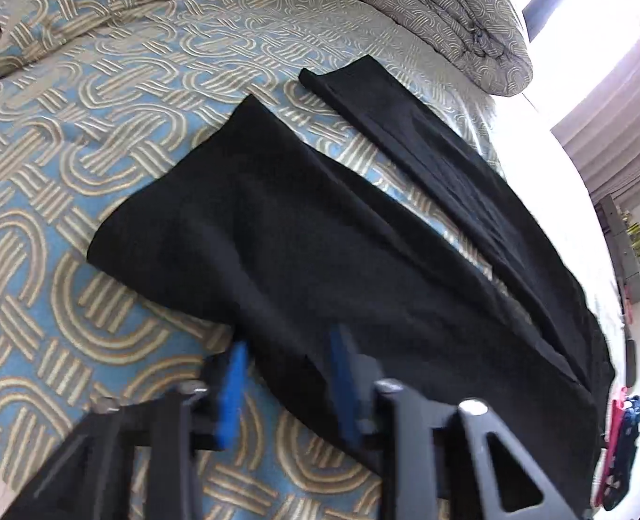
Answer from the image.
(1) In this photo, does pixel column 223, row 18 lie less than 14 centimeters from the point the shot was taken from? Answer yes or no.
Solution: No
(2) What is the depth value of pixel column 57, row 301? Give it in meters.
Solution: 0.090 meters
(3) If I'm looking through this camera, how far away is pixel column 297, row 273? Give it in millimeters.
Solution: 145 millimeters
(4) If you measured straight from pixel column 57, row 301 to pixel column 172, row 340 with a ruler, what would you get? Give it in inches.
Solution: 2.4 inches
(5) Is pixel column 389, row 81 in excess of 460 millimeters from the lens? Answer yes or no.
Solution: No
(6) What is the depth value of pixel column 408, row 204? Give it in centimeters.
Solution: 21.7 centimeters
